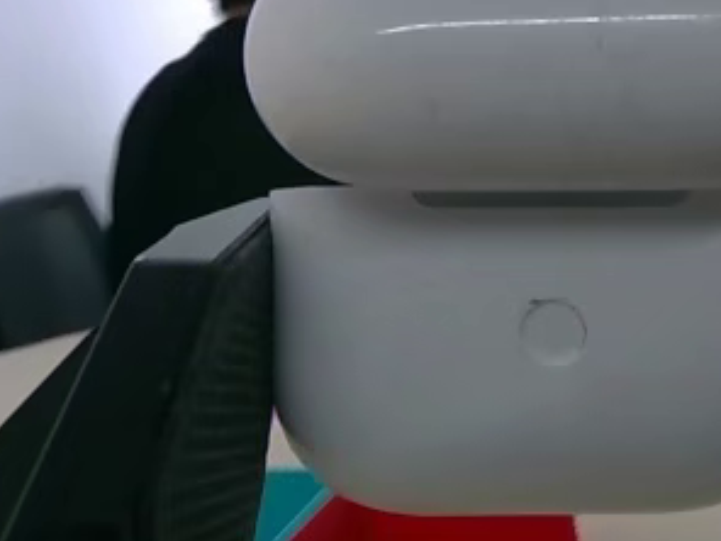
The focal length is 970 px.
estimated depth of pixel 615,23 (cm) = 7.6
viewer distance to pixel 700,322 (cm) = 8.4
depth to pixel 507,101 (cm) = 7.8
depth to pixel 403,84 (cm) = 7.9
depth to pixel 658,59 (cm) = 7.5
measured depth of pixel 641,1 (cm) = 7.6
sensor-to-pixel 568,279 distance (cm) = 8.6
